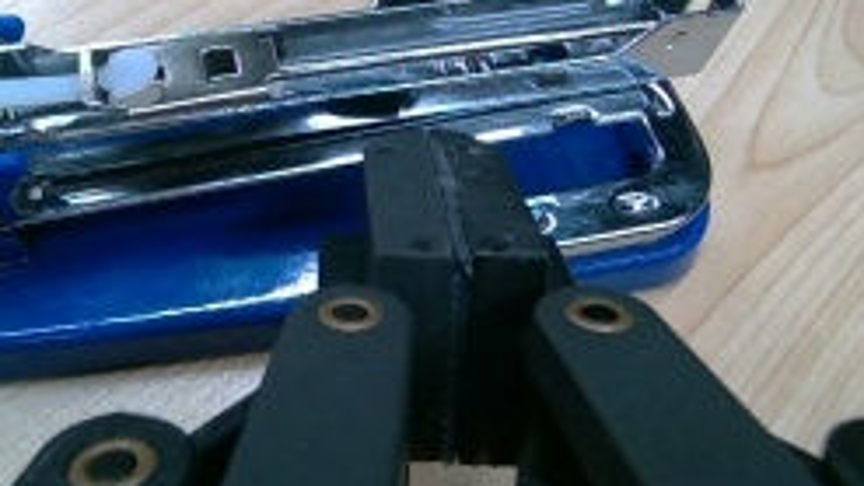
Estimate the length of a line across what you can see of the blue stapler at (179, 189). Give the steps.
True span ≈ 4.4 cm
Edges: (165, 38), (196, 355)
Apparent span = sqrt((196 - 165)^2 + (355 - 38)^2) = 319 px
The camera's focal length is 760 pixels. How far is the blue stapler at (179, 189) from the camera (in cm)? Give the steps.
Distance = focal length * true span / apparent span = 760 * 4.4 / 319 = 10.5 cm
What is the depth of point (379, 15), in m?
0.11
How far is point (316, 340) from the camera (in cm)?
6.5
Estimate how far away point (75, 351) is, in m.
0.10
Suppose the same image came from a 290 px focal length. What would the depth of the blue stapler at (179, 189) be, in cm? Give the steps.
Distance = focal length * true span / apparent span = 290 * 4.4 / 319 = 4.0 cm
